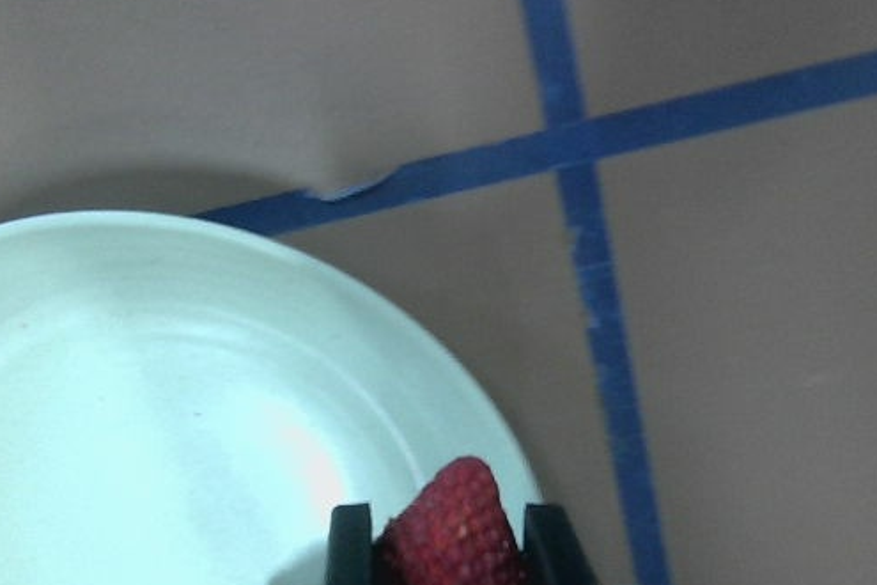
[request] Sideways adjustment for the plate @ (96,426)? Roughly is fine. Use a full sentence.
[reply] The left/right displacement of the plate relative to the tool tip is 9cm left.
[request] Along the approach direction, how far must the gripper still advance to reach the plate? Roughly is fine. Use a full sentence.
[reply] The forward offset of the plate from the gripper's fingertips along the gripper's pointing direction is 6cm.
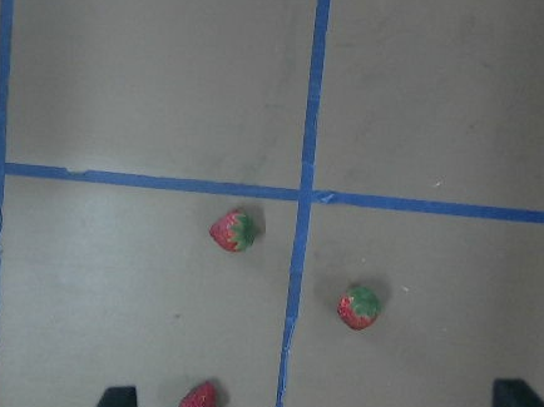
[request] Sideways adjustment for the strawberry @ (359,304)? Roughly is fine. Use a full sentence.
[reply] The left/right displacement of the strawberry @ (359,304) relative to the tool tip is 5cm right.
[request] Along the approach direction, how far must the gripper still advance to reach the strawberry @ (359,304)? Roughly is fine. Use a full sentence.
[reply] The forward offset of the strawberry @ (359,304) from the gripper's fingertips along the gripper's pointing direction is 28cm.
